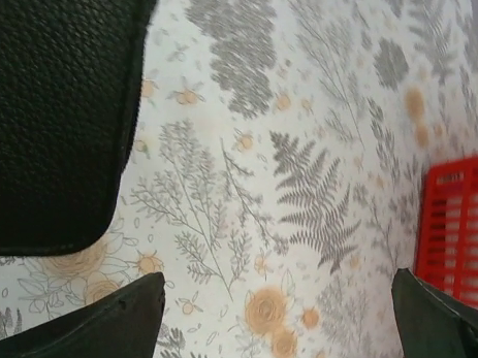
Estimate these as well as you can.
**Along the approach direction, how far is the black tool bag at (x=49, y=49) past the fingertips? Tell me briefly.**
0.02 m more.

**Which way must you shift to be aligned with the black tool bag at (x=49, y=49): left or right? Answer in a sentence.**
The answer is left.

